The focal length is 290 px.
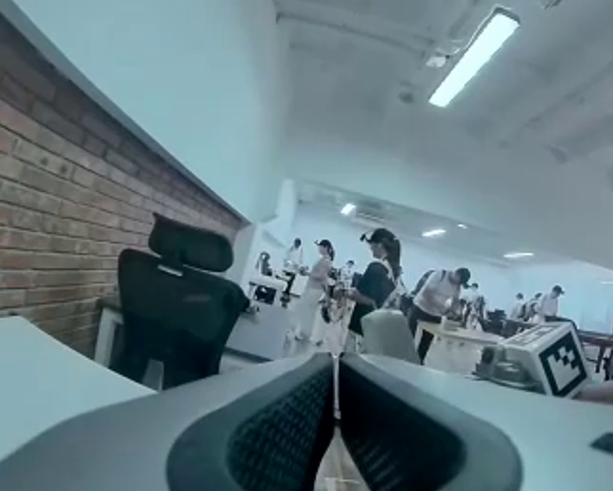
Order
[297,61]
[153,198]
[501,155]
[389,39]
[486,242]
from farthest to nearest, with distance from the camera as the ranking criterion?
1. [486,242]
2. [501,155]
3. [297,61]
4. [389,39]
5. [153,198]

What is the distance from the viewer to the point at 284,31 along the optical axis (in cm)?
207.6

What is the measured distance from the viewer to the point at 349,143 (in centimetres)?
336.4

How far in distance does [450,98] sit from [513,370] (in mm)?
2791

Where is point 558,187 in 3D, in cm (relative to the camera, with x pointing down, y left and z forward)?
(-81.2, -389.4, 343.3)

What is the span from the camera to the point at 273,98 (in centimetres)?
248.4

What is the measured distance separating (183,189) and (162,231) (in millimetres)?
732

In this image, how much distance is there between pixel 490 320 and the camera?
3962mm

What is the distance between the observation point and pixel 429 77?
241.8 cm

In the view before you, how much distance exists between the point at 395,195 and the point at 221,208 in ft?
6.771

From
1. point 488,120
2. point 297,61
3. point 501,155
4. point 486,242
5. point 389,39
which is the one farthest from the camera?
point 486,242

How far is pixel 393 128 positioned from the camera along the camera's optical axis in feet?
11.090

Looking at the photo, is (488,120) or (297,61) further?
(488,120)

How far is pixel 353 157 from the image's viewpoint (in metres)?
3.363

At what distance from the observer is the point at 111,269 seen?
3.874ft

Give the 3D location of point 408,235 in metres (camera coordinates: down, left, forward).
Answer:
(-0.151, -1.642, 4.460)

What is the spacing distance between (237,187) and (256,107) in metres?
0.658

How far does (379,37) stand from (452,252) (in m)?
3.688

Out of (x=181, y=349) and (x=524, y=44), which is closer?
(x=181, y=349)

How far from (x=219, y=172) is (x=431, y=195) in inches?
105.44

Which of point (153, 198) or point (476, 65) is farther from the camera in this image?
point (476, 65)

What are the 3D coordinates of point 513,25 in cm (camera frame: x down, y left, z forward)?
(-141.3, -133.0, 126.3)

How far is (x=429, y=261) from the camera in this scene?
442.5cm
